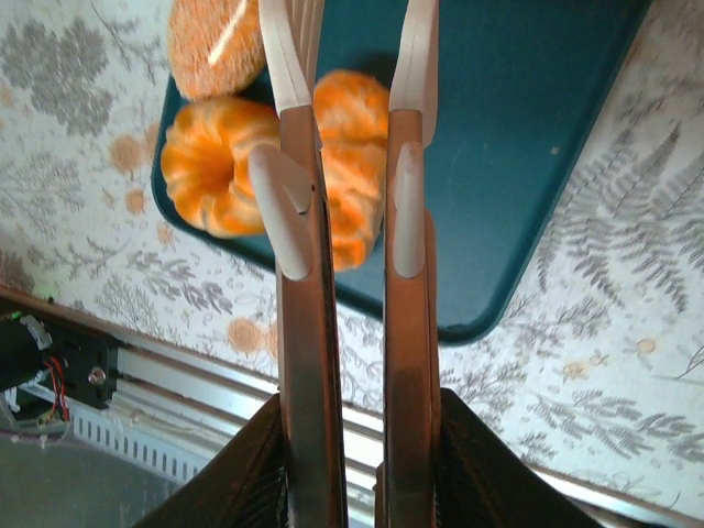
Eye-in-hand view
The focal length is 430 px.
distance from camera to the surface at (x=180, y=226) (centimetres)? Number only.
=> 32.1
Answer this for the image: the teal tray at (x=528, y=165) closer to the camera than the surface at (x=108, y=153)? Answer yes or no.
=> Yes
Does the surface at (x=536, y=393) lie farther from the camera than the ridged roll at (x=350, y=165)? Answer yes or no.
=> Yes
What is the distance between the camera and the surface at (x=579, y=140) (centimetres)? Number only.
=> 23.1
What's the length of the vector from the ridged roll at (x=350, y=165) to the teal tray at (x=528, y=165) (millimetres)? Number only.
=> 102
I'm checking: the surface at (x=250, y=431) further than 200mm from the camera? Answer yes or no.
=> No
